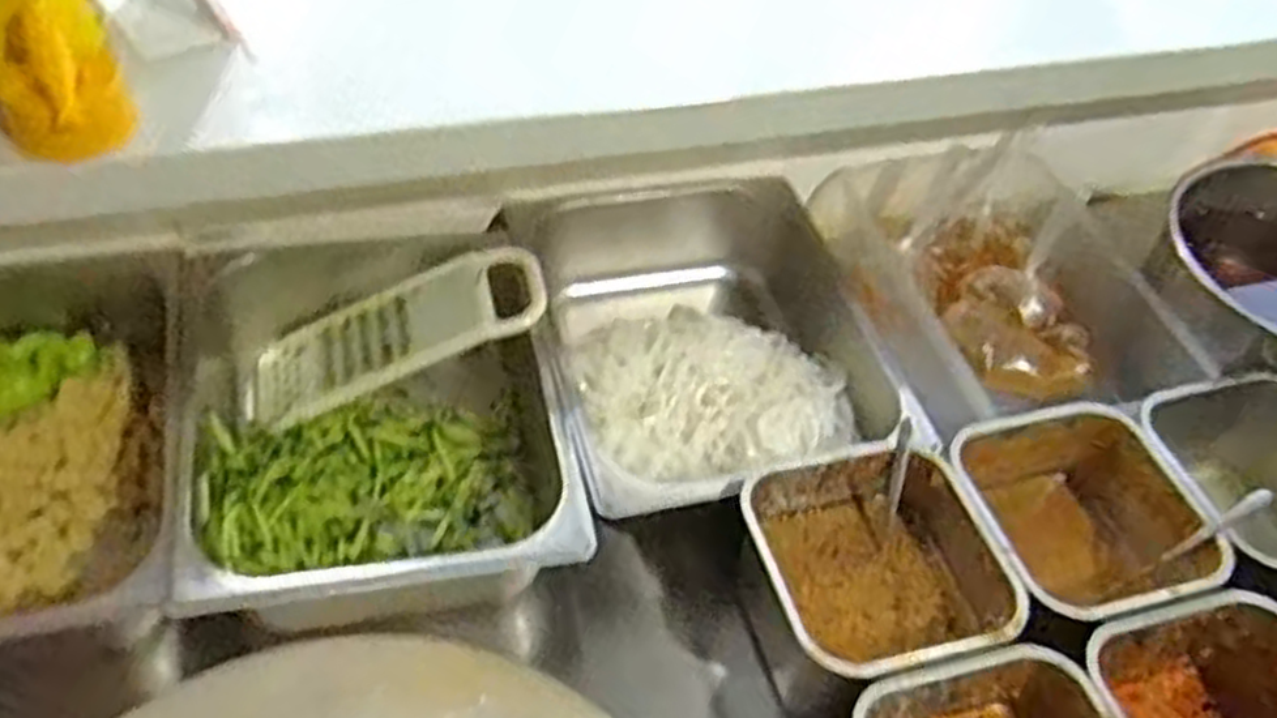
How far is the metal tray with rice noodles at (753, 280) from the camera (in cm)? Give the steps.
Opposite edges: (611, 193), (724, 499)
Physical size ~ 27.1 cm
Apparent size = sqrt((724 - 611)**2 + (499 - 193)**2) = 326 px
Focal length ~ 1040 px
Depth = focal length * physical size / apparent size = 1040 * 27.1 / 326 = 86.5 cm
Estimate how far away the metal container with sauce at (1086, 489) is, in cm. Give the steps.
Opposite edges: (950, 445), (1231, 575)
Physical size ~ 22.3 cm
Apparent size = sqrt((1231 - 950)**2 + (575 - 445)**2) = 310 px
Depth = focal length * physical size / apparent size = 1040 * 22.3 / 310 = 74.8 cm
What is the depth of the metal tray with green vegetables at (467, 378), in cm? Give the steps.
Opposite edges: (174, 501), (590, 501)
Physical size ~ 31.2 cm
Apparent size = 590 - 174 = 416 px
Depth = focal length * physical size / apparent size = 1040 * 31.2 / 416 = 78.0 cm
